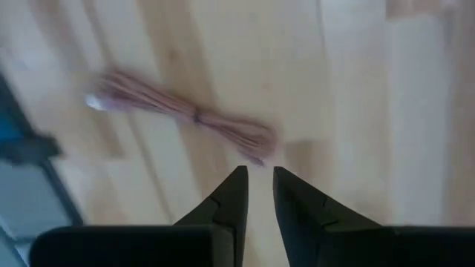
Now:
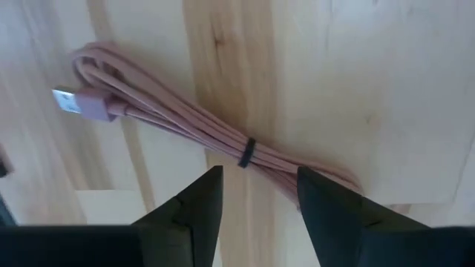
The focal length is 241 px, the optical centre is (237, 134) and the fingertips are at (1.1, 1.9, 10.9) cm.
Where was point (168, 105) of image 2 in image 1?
[152, 97]
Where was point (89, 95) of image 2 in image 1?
[106, 97]
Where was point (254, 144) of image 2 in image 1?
[199, 111]
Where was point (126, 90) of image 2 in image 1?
[129, 92]
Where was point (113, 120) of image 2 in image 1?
[119, 108]
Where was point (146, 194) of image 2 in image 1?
[145, 153]
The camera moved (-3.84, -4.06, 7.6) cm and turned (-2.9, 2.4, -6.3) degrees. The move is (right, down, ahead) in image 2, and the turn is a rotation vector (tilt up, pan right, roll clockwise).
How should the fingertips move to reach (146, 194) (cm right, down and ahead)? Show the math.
In image 1: (145, 153)
Lens distortion: small
Corrected for the turn = (145, 153) rotated by (2.9, -2.4, 6.3) degrees = (133, 130)
Disparity in y = 130 − 194 = -64 px
Pixels from centre = 130 − 134 = -4 px
Depth = (focal length × move down − pixels from centre × move ahead) / disparity = (241 × (-4.06) − (-4) × 7.6) / (-64) = (-978.46 − (-30.4)) / (-64) = -948.06 / (-64) = 14.8 cm
Right of the camera = (x − centre x) × depth / focal length = (146 − 237) × 14.8 / 241 = -5.6 cm
Down from the camera = (y − centre y) × depth / focal length = (194 − 134) × 14.8 / 241 = 3.7 cm
From the fingertips = (right, down, depth) − fingertips = (-5.6, 3.7, 14.8) − (1.1, 1.9, 10.9) = (-6.7, 1.8, 3.9) cm
Between the fingers? no
